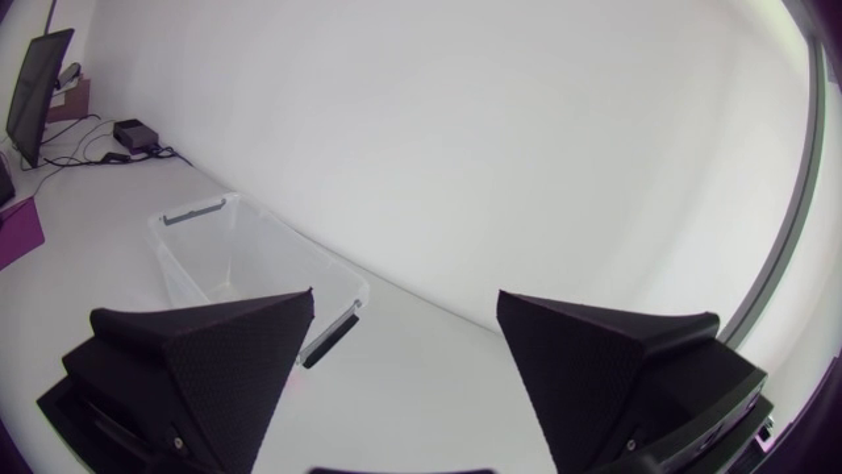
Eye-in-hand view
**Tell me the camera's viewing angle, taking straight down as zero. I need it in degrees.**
approx. 64°

